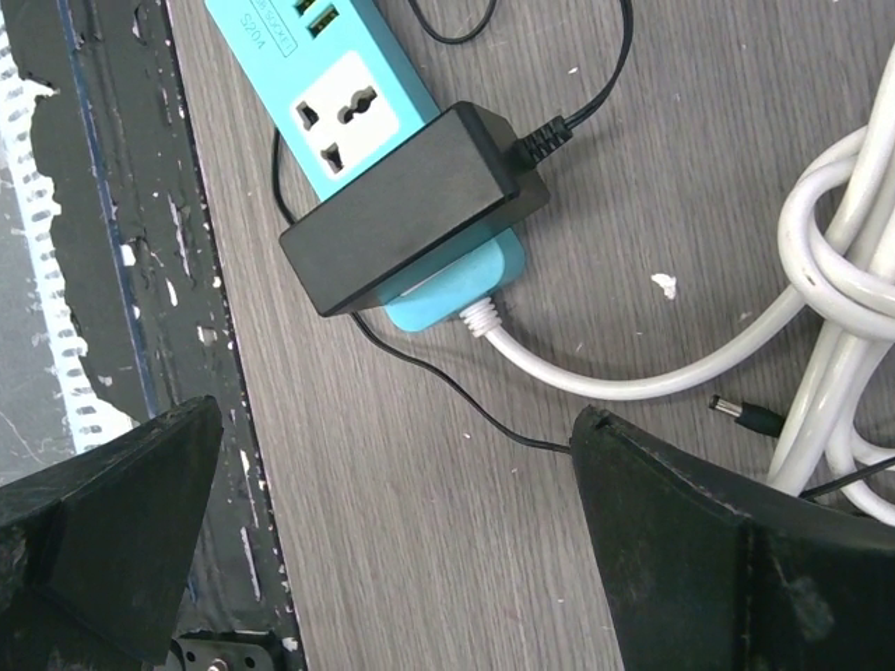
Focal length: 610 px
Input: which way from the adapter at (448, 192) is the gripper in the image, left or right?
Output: left
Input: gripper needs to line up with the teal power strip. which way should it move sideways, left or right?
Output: left
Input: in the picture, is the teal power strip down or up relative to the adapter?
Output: up
